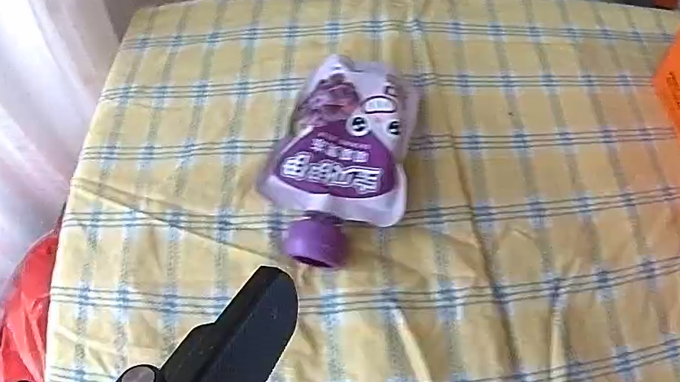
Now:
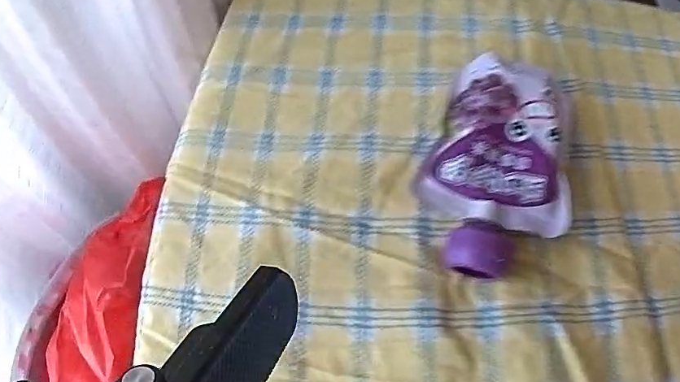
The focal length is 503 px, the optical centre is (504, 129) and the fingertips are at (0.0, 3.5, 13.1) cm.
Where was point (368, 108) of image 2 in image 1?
[234, 115]
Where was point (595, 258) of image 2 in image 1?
[437, 245]
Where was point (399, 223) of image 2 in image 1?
[254, 218]
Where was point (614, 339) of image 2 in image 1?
[456, 325]
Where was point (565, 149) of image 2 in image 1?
[407, 141]
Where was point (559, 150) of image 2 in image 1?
[398, 143]
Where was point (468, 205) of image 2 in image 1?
[307, 199]
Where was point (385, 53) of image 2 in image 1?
[253, 63]
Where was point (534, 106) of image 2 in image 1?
[375, 101]
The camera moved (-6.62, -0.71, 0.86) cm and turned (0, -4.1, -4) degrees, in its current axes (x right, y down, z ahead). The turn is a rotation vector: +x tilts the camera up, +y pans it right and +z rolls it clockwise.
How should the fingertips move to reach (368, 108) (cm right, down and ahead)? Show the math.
Same point in image 1: (234, 115)
Lens distortion: too large to triangulate
Estimated depth: about 27.6 cm
Right of the camera: about -7.7 cm
Down from the camera: about -1.2 cm
From the fingertips = (right, down, depth) - fingertips = (-7.7, -1.2, 27.6) - (0.0, 3.5, 13.1) = (-7.7, -4.7, 14.5) cm
Between the fingers? no
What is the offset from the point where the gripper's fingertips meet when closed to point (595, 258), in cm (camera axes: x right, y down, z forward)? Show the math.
Same point in image 1: (437, 245)
Lens distortion: small
Corrected for the turn = (437, 245) rotated by (0, 4.1, 4) degrees = (465, 240)
Shift in x = 465 - 595 = -130 px
Pixels from centre = 465 - 504 = -39 px
Depth = (focal length * move right - pixels from centre * move ahead) / shift = (503 * (-6.62) - (-39) * 0.86) / (-130) = (-3329.86 - (-33.54)) / (-130) = -3296.32 / (-130) = 25.4 cm
Right of the camera: about 4.8 cm
Down from the camera: about 6.8 cm
From the fingertips = (right, down, depth) - fingertips = (4.8, 6.8, 25.4) - (0.0, 3.5, 13.1) = (4.8, 3.3, 12.3) cm
Between the fingers? no
